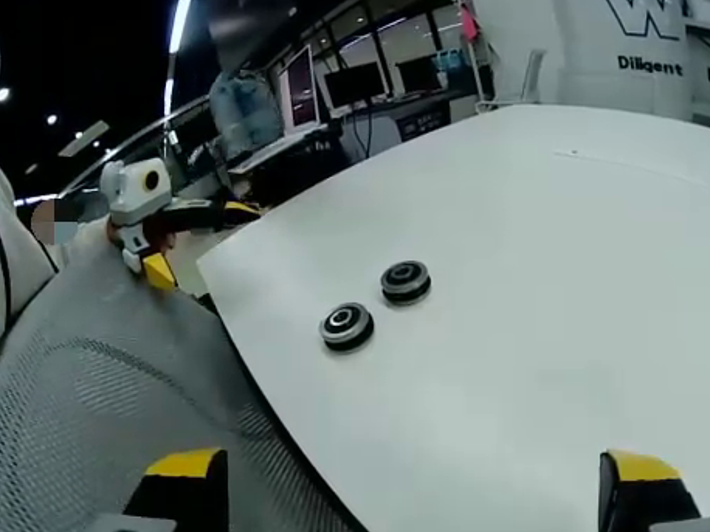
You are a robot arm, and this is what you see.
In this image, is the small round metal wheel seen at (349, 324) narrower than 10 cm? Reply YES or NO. YES.
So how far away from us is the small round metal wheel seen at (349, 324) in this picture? ~25.0 cm.
